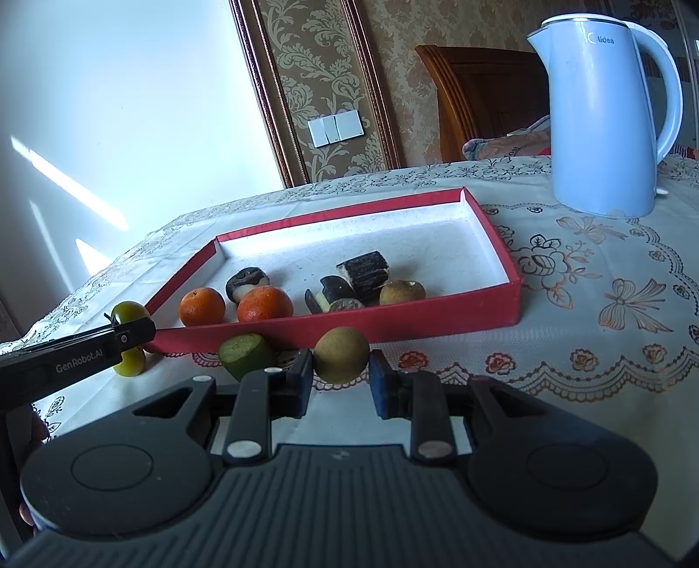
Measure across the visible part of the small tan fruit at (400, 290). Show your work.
Physical span ≈ 3.0 cm
Edge pixels: (380, 294), (423, 287)
Span in pixels = sqrt((423 - 380)^2 + (294 - 287)^2) = 44 px
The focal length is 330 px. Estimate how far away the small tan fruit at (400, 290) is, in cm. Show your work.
Depth = focal length * physical span / span in pixels = 330 * 3.0 / 44 = 22.5 cm
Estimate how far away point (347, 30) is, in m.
0.861
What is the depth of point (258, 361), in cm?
19.8
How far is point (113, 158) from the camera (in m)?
0.804
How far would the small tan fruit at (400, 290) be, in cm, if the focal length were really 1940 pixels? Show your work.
Depth = focal length * physical span / span in pixels = 1940 * 3.0 / 44 = 132.3 cm
